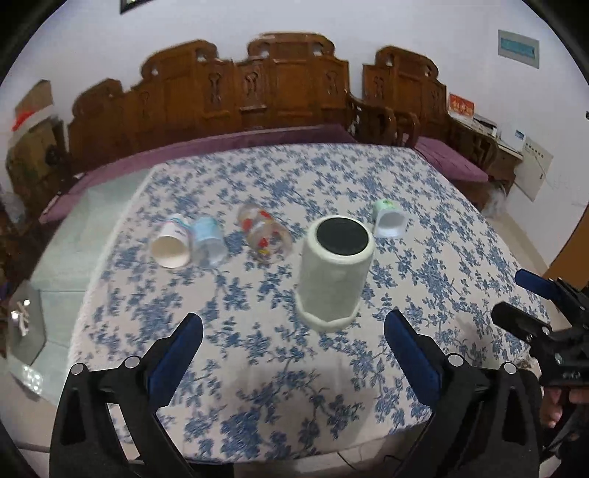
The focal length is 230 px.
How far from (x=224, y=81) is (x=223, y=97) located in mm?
115

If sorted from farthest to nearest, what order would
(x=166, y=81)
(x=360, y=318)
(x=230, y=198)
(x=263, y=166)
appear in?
(x=166, y=81) → (x=263, y=166) → (x=230, y=198) → (x=360, y=318)

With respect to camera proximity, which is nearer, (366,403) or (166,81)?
(366,403)

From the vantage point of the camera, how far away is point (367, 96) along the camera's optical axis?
1170 millimetres

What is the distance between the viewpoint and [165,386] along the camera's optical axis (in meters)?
0.068

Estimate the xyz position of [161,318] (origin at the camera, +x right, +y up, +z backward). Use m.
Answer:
(-0.202, -0.104, -0.289)

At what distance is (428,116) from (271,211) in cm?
155.6

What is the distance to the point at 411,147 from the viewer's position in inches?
33.57

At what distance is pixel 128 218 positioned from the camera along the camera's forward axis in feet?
1.519

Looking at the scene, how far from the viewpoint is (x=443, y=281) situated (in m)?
0.334

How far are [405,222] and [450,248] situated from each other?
131 millimetres

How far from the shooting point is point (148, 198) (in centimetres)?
52.2

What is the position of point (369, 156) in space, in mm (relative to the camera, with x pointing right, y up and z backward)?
(249, 309, -676)

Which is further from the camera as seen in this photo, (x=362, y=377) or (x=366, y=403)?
(x=362, y=377)

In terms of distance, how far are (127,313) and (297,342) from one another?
10.99 inches

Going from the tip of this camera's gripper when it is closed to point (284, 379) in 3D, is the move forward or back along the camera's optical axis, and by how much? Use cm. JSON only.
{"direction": "forward", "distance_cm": 10.9}

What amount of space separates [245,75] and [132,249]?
1222 millimetres

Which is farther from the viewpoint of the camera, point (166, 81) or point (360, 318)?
point (166, 81)

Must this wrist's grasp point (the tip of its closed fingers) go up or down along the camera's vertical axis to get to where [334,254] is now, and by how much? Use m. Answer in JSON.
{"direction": "up", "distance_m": 0.031}

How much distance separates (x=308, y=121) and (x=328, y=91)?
24.7 centimetres

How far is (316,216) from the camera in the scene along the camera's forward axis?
449mm

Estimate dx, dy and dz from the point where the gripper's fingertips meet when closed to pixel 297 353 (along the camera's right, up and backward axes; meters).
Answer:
(0.005, -0.096, -0.134)

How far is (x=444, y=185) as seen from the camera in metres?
0.578

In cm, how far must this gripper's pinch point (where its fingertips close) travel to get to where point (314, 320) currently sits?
15.2

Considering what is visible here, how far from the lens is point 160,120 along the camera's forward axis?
1.086 m

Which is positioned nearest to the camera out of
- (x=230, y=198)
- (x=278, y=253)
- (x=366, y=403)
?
(x=366, y=403)

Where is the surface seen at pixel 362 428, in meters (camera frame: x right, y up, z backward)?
(0.079, -0.207, -0.193)
